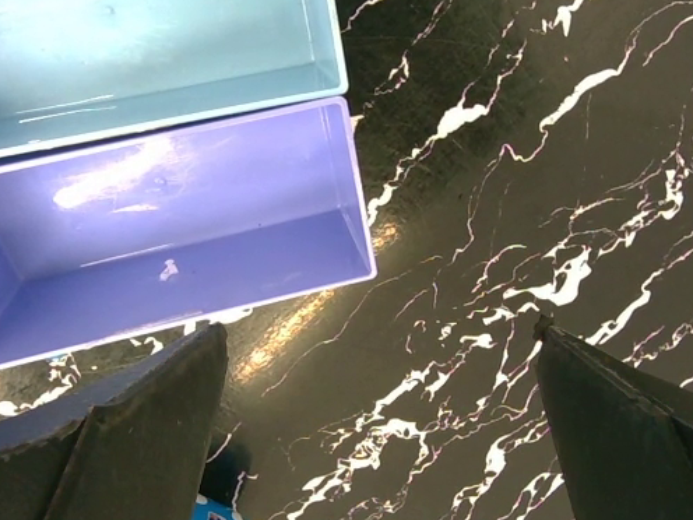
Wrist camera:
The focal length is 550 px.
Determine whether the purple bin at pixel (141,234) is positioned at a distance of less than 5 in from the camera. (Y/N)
N
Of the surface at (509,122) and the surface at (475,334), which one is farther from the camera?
the surface at (475,334)
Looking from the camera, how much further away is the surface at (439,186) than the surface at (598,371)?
7.2 in
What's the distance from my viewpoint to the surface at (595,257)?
12.7 in
